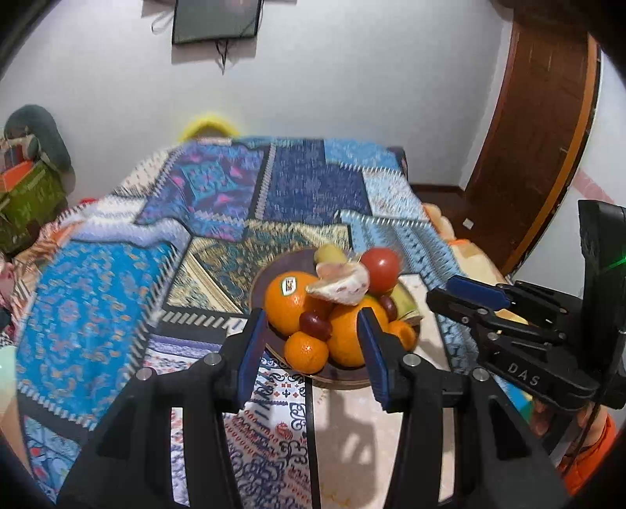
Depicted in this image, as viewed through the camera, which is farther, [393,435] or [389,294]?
[389,294]

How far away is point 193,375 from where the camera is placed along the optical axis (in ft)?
0.208

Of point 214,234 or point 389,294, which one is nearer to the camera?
point 389,294

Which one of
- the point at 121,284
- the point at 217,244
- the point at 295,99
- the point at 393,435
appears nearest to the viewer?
the point at 393,435

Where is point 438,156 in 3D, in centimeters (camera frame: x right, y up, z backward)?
(99.7, 76.8, -162.6)

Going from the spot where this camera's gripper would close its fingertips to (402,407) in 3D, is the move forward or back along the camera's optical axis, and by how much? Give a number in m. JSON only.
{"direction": "back", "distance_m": 0.069}

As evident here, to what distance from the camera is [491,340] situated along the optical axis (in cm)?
9.6

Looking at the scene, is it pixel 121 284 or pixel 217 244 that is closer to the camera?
pixel 121 284

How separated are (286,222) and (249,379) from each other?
0.321 meters

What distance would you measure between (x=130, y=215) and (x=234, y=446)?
354 millimetres

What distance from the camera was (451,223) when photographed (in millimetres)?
1585

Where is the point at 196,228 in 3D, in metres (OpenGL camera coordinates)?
(-0.174, 0.035, -0.327)

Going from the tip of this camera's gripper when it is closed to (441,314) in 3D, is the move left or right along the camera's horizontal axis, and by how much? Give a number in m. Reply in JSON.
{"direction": "right", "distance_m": 0.091}

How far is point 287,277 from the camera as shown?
0.218m

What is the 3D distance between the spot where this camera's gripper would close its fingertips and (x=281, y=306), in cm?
7.6

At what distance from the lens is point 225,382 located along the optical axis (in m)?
0.065

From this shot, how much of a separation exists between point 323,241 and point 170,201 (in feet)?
0.819

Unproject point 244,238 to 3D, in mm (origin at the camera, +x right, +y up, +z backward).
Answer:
(-101, 21, -342)

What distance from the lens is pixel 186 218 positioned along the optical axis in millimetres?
316

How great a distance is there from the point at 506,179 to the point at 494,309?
2.012 meters

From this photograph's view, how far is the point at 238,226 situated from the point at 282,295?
0.191 m

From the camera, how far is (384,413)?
0.183m

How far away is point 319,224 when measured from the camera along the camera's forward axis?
1.279ft

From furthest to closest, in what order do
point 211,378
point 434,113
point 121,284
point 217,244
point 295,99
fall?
point 434,113
point 295,99
point 217,244
point 121,284
point 211,378

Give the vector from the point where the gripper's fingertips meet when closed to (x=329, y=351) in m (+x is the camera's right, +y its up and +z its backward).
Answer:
(0.013, -0.048, -0.059)

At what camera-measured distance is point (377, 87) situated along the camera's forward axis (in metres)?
1.121

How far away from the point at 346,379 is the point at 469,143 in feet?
7.264
